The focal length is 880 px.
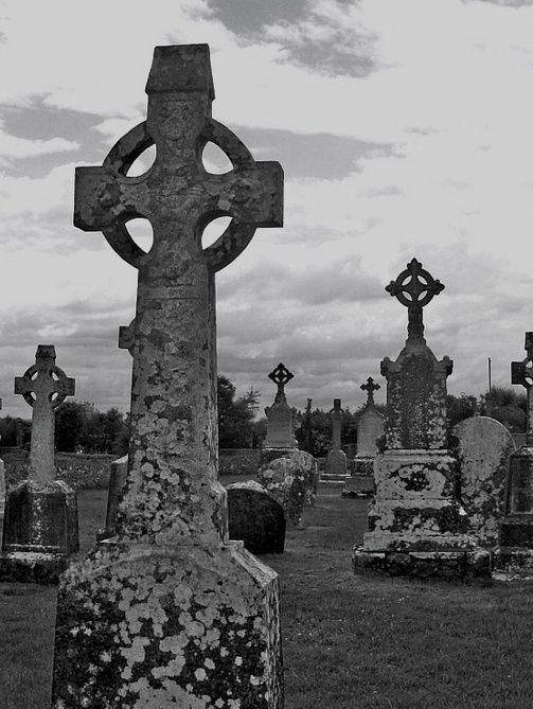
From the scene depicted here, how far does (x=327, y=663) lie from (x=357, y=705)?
3.84 ft

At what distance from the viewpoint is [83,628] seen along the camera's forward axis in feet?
12.7

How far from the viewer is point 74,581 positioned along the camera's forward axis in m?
3.94

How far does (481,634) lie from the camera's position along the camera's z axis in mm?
8623

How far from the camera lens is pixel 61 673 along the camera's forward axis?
12.6 ft

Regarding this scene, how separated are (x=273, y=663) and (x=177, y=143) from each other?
2477mm

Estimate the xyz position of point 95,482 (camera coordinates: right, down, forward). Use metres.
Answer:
(-6.65, 4.98, 33.67)

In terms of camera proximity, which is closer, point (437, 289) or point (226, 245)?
point (226, 245)

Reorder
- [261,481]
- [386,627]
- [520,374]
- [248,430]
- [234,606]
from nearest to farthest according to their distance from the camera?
[234,606]
[386,627]
[520,374]
[261,481]
[248,430]

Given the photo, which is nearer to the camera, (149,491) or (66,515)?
(149,491)

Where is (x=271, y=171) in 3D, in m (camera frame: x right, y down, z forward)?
(0.02, -0.84, 4.15)

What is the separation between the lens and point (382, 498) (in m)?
12.7

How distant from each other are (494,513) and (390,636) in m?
6.36

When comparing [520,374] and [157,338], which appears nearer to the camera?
[157,338]

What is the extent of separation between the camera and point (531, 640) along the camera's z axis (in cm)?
832

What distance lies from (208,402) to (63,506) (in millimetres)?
8383

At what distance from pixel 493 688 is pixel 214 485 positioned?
3825 mm

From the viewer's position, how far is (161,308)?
4147mm

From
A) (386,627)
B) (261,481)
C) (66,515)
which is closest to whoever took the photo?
(386,627)

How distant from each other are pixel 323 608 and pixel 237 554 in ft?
20.3

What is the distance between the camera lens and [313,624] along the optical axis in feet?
29.5

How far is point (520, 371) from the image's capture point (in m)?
14.1

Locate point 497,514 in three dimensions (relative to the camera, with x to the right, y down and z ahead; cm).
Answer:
(376, 261, 1430)
